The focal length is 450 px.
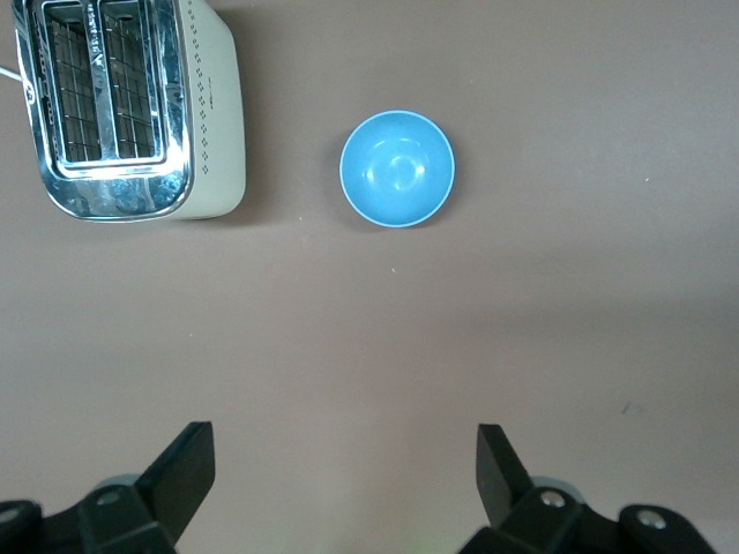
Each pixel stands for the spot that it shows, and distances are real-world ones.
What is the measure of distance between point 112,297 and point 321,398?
0.325 meters

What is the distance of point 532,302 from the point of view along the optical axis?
597 millimetres

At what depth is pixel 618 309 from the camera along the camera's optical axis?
0.593m

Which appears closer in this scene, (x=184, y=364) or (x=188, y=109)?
(x=188, y=109)

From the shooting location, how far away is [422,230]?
0.592m

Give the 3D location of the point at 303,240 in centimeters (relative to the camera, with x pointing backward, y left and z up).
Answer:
(-60.0, 9.4, 5.5)

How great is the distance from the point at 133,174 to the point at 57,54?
133 mm

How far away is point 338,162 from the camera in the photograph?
58.4 cm

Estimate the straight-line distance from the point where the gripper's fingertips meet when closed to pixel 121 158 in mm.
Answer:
385

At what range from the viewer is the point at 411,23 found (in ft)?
1.812

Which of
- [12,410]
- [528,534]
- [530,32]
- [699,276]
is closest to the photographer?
[528,534]

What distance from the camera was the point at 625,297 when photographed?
590 millimetres

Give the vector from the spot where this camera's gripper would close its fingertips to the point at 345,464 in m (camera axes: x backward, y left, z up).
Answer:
(-0.480, 0.029, -0.202)

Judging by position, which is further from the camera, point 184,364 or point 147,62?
point 184,364

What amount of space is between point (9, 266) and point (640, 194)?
2.813 feet

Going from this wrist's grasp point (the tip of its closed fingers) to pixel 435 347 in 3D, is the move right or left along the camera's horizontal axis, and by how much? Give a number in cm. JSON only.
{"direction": "right", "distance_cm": 9.6}

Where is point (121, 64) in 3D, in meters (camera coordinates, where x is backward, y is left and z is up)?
(-0.421, 0.239, 0.207)

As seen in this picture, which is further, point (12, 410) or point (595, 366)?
point (12, 410)

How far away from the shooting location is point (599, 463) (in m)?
0.627

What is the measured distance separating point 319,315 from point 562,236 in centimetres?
34.0

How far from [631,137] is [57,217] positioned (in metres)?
0.765

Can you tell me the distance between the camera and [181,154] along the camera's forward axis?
0.416 m

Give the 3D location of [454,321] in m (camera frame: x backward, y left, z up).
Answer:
(-0.606, -0.110, -0.053)

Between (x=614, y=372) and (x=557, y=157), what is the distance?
0.300 metres

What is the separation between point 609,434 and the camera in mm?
620

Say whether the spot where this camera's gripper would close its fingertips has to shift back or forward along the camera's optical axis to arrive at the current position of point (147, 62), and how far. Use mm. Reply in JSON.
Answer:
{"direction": "forward", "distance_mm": 238}

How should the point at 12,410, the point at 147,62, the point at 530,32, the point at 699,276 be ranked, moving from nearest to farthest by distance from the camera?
the point at 147,62
the point at 530,32
the point at 699,276
the point at 12,410
